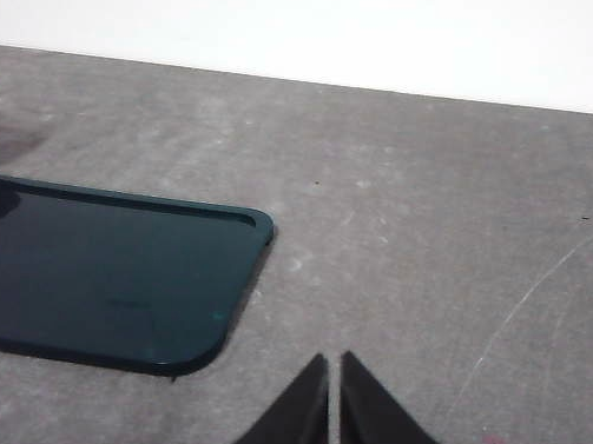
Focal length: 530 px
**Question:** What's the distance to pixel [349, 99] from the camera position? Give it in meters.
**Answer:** Depth: 0.654 m.

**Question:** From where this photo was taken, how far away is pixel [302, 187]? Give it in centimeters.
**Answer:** 45.2 cm from the camera.

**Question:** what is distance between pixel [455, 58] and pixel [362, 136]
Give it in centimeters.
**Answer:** It's about 19.4 cm.

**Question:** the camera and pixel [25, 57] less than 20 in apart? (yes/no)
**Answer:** No

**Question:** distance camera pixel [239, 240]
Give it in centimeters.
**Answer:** Around 37.0 cm.

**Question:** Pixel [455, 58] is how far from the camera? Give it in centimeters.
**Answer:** Pixel [455, 58] sits about 65.4 cm away.

